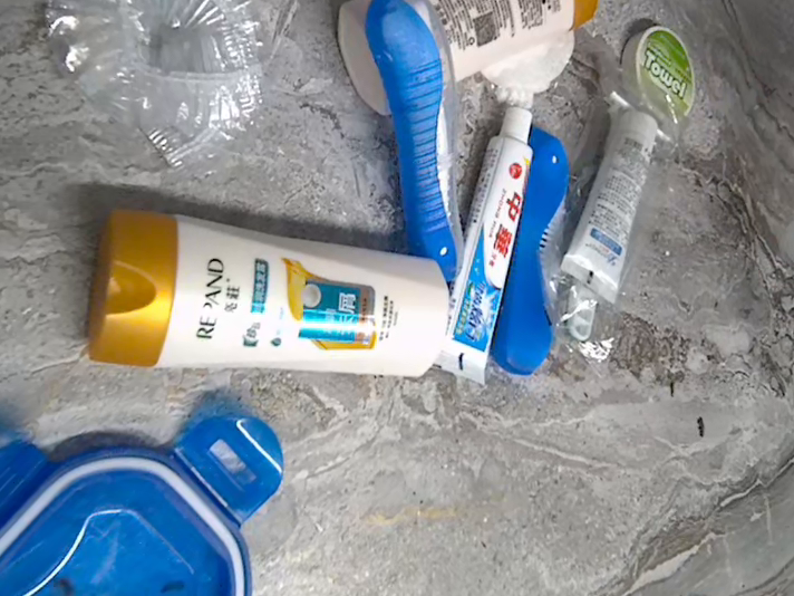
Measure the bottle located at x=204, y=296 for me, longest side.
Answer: 11.8 cm or so.
